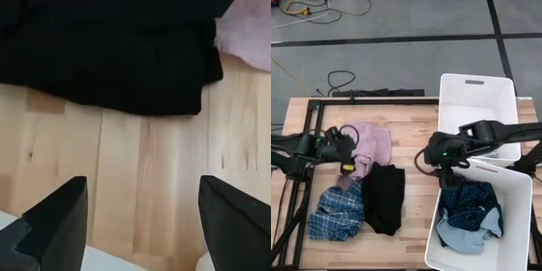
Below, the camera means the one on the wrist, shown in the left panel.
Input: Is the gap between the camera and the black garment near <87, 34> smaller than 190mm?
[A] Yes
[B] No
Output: B
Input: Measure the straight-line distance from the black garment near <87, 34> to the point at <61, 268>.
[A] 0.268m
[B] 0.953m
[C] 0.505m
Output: A
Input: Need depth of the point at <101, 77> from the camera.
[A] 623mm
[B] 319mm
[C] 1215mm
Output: B
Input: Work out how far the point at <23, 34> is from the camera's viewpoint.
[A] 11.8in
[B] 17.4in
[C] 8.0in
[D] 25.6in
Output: A
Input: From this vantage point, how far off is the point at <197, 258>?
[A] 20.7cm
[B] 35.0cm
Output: B
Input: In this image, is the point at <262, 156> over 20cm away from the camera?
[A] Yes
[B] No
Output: A
